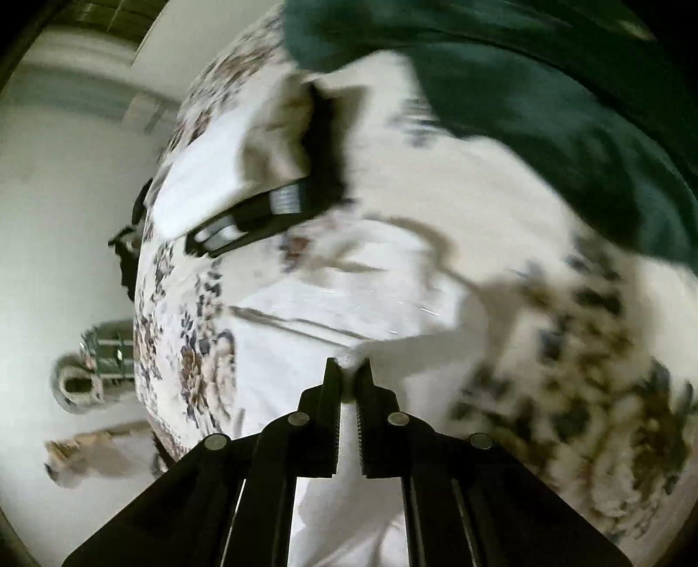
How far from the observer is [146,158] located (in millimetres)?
1473

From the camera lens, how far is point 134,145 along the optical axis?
1.313 meters

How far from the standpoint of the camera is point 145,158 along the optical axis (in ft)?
4.808
